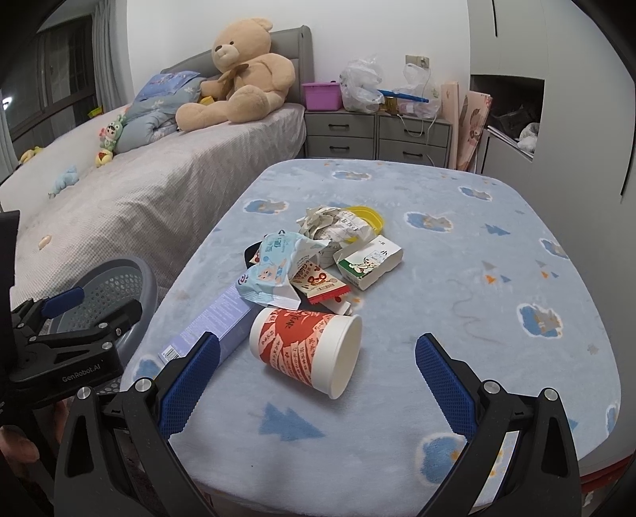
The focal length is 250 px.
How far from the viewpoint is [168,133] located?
1190 mm

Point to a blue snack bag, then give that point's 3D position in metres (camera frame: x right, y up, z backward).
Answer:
[274,271], at (-0.041, -0.004, -0.227)

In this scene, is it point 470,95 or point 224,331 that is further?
point 470,95

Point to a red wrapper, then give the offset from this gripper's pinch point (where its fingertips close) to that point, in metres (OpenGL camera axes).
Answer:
(322, 284), offset (0.003, 0.018, -0.120)

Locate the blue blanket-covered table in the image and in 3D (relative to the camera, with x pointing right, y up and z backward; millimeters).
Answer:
[457,302], at (167, -44, -257)

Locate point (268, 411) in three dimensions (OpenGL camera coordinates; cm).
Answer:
(-4.4, -12.8, -18.5)

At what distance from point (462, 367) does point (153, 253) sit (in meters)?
0.654

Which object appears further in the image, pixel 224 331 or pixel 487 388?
pixel 224 331

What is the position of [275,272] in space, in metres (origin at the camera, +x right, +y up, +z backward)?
(-0.040, -0.005, -0.225)

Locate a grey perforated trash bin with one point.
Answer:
(107, 294)

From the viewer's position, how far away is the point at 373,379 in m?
0.204

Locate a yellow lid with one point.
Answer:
(368, 217)

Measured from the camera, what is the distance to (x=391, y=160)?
1.418 m

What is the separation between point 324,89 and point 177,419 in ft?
5.230

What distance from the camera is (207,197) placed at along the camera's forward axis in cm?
69.7

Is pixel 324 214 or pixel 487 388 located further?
pixel 324 214

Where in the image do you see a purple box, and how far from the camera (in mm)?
(215, 322), 221 mm

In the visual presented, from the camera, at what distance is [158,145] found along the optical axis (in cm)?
91.9

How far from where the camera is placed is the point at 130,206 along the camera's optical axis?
44.1 cm

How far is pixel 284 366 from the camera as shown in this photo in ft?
0.585

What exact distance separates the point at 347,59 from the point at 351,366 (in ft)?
6.319

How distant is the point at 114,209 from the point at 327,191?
49.7 centimetres

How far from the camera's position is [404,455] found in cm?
14.7
